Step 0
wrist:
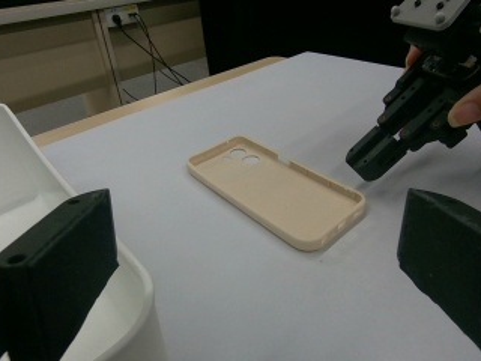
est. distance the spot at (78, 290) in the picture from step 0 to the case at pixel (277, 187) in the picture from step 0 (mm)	264
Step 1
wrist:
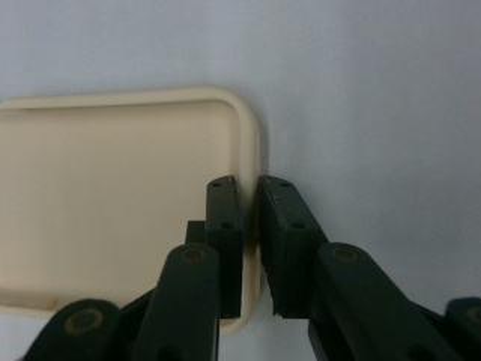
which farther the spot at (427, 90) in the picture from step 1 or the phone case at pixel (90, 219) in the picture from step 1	phone case at pixel (90, 219) in the picture from step 1
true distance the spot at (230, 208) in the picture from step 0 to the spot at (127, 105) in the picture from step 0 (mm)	356
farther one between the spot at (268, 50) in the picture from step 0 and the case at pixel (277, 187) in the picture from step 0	spot at (268, 50) in the picture from step 0
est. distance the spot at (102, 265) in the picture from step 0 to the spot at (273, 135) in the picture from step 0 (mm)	358
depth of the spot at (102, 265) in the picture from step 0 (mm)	83
